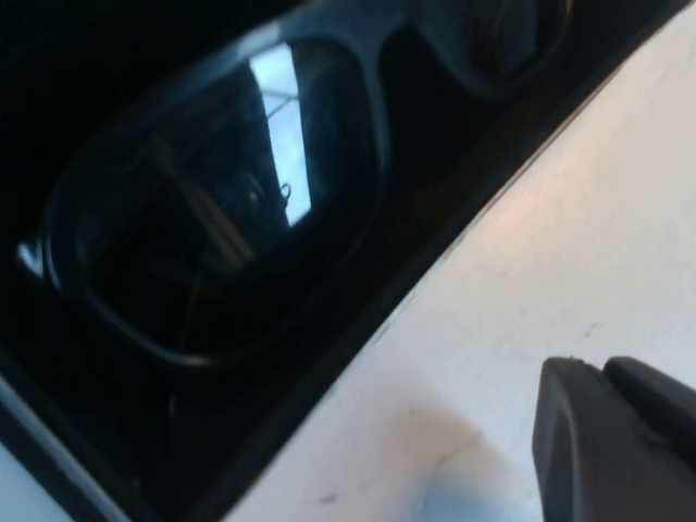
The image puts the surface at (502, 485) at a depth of 124 mm.
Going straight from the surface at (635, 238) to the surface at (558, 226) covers 21 mm.
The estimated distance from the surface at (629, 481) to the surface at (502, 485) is 53 mm.
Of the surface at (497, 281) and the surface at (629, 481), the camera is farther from the surface at (497, 281).
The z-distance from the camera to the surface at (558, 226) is 152 mm.
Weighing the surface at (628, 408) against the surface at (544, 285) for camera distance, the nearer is the surface at (628, 408).
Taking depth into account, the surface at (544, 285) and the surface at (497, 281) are 12 mm apart.
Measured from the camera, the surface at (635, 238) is 158 mm away.
